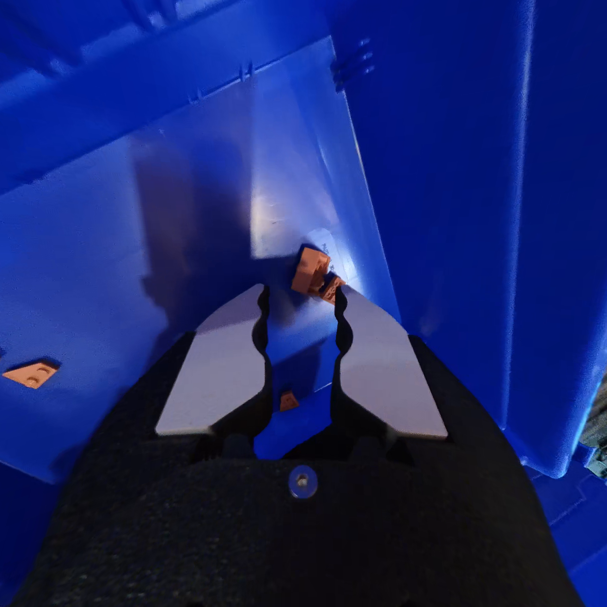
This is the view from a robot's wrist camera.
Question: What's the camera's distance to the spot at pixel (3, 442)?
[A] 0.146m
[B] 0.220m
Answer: [A] 0.146m

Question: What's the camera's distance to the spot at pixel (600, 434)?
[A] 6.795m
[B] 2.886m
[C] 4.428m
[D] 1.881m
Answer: [B] 2.886m

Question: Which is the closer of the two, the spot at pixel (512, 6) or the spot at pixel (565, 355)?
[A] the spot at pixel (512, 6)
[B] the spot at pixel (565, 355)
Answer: [A] the spot at pixel (512, 6)

